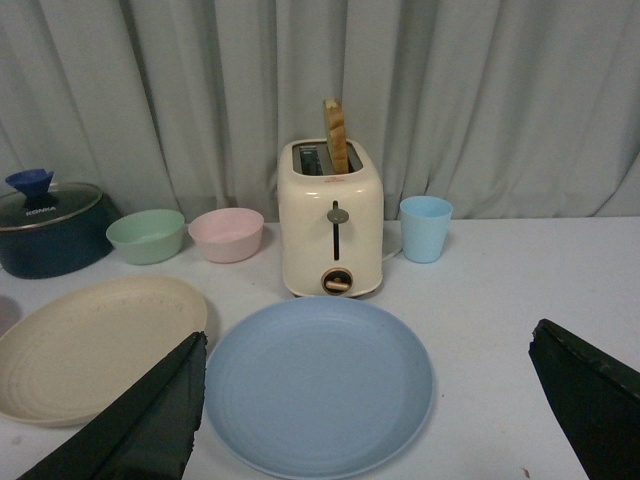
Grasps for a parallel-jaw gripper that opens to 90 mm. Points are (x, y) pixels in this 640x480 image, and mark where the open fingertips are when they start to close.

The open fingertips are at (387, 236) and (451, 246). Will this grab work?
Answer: No

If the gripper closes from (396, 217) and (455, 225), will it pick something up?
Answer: Yes

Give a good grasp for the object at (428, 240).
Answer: [[393, 220], [455, 226]]

